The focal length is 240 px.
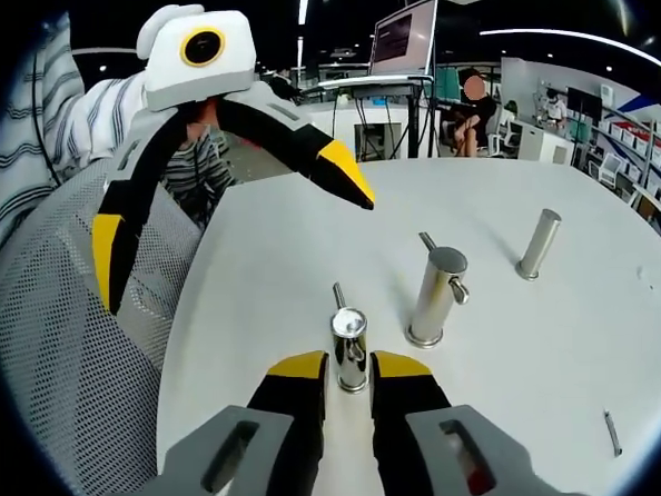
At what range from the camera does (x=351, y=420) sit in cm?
10.0

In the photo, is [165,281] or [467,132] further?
[467,132]

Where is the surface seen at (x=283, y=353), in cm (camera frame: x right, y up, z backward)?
(-3.0, -6.7, -13.8)

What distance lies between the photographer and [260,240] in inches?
9.55

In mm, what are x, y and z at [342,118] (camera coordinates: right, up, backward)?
(84, 985, -1601)

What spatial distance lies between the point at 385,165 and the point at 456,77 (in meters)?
1.462

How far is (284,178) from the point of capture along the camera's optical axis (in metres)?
0.387

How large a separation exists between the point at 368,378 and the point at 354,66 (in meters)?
5.712

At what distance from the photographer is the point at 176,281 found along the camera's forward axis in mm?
216

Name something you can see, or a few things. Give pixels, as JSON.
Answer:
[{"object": "raised monitor", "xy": [402, 38]}, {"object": "seated person", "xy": [469, 120]}, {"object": "grey mesh chair", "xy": [67, 310]}]

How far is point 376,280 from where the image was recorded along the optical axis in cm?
18.3

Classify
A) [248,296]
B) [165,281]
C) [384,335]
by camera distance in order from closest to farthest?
[384,335], [248,296], [165,281]

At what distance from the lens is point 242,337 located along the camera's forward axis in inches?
5.87

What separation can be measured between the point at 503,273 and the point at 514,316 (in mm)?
50

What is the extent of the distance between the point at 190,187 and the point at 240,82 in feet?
1.759

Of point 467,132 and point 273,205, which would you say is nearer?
point 273,205

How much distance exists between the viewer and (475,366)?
112mm

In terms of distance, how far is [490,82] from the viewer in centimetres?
355.5
